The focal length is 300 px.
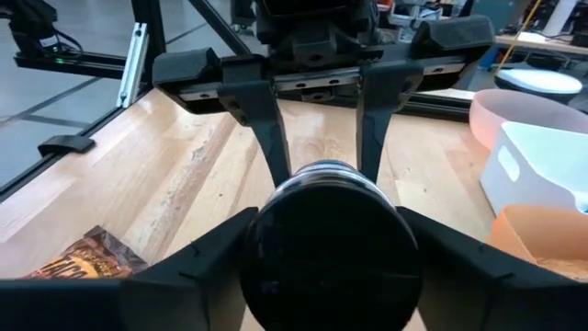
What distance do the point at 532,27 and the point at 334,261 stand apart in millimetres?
2659

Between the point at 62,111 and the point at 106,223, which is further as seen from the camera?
the point at 62,111

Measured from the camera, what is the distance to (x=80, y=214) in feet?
0.969

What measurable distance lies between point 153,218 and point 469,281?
0.984 feet

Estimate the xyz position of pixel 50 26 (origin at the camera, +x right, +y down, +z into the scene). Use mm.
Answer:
(-473, -271, 566)

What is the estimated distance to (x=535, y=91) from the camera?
1625mm

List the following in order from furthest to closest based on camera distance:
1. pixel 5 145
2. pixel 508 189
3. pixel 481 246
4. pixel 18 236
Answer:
pixel 5 145 → pixel 508 189 → pixel 18 236 → pixel 481 246

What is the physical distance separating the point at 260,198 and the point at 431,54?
0.762 feet

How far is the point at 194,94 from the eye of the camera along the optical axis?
0.179 m

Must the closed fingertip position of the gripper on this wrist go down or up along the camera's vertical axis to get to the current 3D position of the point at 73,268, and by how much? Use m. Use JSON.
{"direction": "down", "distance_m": 0.060}

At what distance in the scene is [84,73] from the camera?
1.883 ft

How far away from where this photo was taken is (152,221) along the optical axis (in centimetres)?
29.7

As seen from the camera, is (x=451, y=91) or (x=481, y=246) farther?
(x=451, y=91)

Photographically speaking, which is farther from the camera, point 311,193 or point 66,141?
point 66,141

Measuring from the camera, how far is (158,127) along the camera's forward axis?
445 mm

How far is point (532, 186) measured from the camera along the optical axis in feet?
0.971

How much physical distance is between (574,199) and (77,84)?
307.3 cm

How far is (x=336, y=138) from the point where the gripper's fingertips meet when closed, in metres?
0.369

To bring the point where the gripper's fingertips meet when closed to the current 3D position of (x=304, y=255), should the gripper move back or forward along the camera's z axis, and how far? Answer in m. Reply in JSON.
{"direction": "back", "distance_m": 0.035}

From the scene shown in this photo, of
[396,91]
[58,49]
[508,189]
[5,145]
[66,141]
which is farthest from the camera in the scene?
[5,145]

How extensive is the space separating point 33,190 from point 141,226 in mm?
136

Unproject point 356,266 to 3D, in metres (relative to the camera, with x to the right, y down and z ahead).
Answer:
(0.015, 0.025, 0.073)

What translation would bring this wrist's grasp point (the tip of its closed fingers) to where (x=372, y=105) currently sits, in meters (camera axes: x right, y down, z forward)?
(0.031, -0.051, 0.049)

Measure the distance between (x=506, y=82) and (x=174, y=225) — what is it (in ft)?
6.847

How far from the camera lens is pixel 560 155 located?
0.378m

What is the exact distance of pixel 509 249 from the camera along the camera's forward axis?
23.8cm

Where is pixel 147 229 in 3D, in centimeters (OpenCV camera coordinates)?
(-14.4, 6.1, 28.8)
